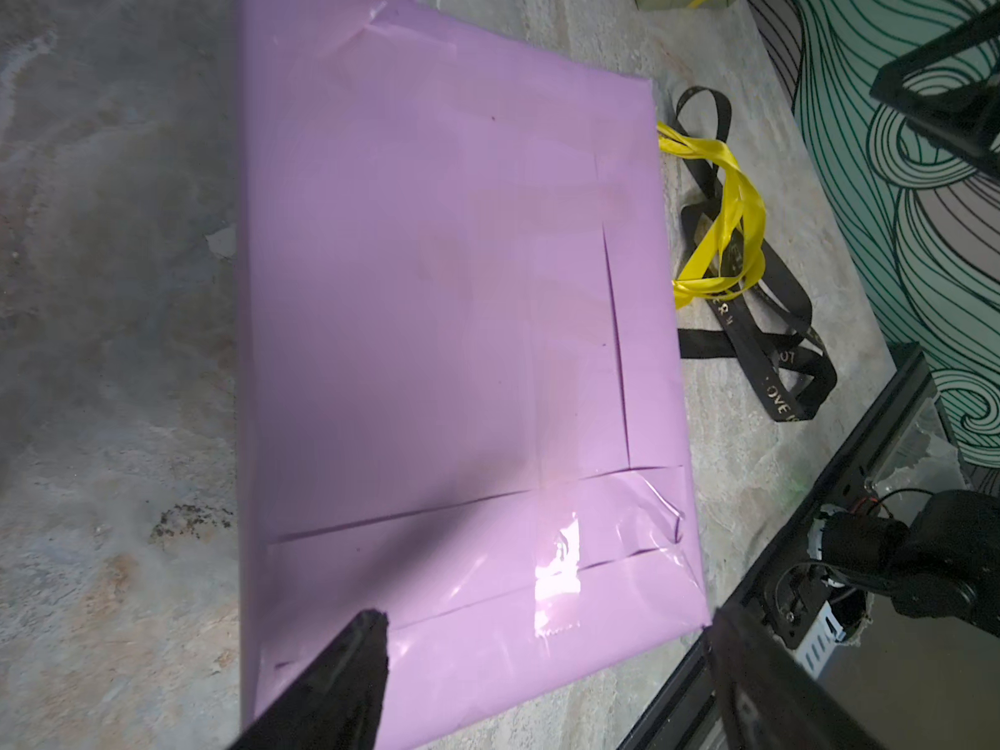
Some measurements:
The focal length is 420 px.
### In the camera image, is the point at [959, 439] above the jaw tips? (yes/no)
Yes.

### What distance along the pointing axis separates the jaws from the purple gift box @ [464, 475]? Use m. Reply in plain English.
Moving straight along its axis, the tool tip reaches the level of the purple gift box @ [464, 475] after 0.050 metres.

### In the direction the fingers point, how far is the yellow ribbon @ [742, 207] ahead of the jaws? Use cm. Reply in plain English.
For the fingertips to be even with the yellow ribbon @ [742, 207], the arm must advance 33.8 centimetres.

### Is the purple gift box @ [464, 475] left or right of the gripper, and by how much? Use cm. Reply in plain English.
The horizontal offset in the image from the tool tip to the purple gift box @ [464, 475] is 2.9 centimetres to the left.

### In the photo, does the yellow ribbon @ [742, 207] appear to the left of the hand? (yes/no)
no

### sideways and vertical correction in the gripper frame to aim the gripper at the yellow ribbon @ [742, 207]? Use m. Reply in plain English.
The sideways and vertical offset from the gripper's axis to the yellow ribbon @ [742, 207] is 0.172 metres to the right and 0.050 metres up.

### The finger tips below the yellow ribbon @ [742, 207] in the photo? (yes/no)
Yes.

